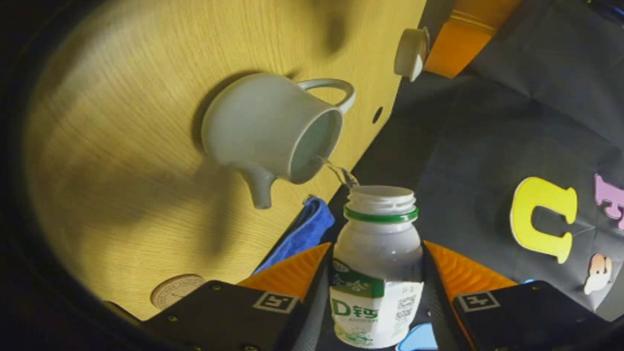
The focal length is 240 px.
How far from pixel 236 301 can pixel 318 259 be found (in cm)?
5.8

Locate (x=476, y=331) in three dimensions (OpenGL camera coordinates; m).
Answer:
(0.046, -0.056, -0.047)

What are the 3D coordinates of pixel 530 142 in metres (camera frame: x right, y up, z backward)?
(0.705, 0.131, -0.555)

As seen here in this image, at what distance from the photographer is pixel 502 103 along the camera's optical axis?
624 millimetres

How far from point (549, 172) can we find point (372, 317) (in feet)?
2.663

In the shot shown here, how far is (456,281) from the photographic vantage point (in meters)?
0.083

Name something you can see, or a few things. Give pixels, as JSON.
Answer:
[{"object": "coaster", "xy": [176, 291]}, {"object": "teapot lid", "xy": [411, 53]}, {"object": "open pale teapot", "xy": [263, 129]}, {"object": "white water bottle", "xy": [378, 289]}]

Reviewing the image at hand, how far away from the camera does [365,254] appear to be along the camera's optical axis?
0.114 metres

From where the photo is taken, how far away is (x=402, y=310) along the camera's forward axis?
0.373 ft

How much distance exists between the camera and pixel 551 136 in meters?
0.528

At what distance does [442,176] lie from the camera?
23.64 inches

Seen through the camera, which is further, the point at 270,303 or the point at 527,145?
the point at 527,145

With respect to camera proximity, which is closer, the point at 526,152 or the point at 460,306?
the point at 460,306

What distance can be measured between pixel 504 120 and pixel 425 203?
1.467ft

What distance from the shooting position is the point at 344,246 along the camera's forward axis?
0.122m

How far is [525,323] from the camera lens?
0.040m

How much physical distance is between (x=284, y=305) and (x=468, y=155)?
0.720 metres

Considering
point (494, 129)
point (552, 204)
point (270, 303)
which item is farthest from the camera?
point (494, 129)
